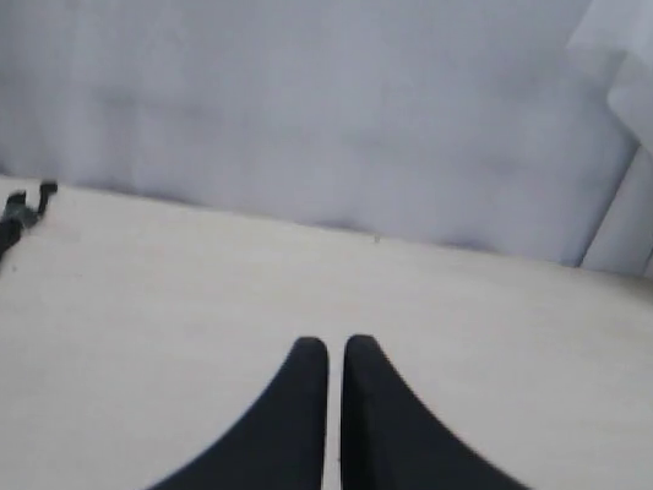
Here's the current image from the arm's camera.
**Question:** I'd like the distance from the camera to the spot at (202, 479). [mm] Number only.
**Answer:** 67

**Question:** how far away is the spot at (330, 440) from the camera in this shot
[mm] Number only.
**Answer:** 422

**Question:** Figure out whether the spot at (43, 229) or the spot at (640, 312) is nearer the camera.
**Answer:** spot at (43, 229)

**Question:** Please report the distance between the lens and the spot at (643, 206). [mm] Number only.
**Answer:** 754

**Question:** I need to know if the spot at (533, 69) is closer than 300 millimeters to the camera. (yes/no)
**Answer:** no

